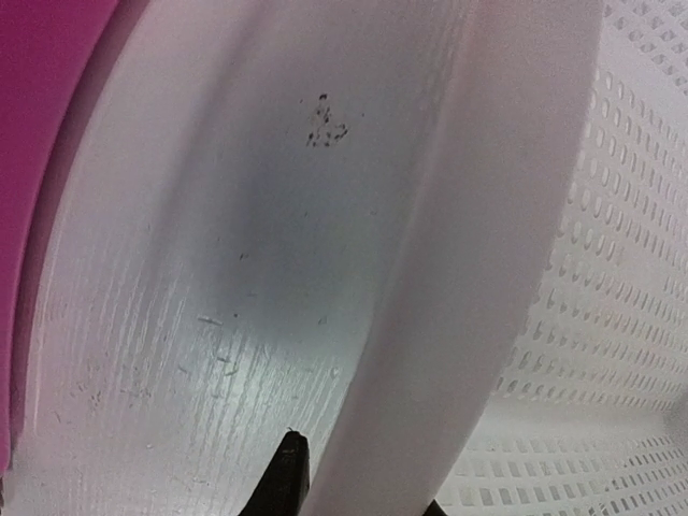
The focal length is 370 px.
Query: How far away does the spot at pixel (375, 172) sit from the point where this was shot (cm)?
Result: 13.6 cm
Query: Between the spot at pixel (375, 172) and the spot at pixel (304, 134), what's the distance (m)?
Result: 0.030 m
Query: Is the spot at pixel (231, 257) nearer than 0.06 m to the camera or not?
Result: no
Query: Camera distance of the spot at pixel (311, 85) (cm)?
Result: 12.7 cm
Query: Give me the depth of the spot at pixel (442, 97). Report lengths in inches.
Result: 5.3 in
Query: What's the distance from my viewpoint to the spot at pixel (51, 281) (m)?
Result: 0.127 m
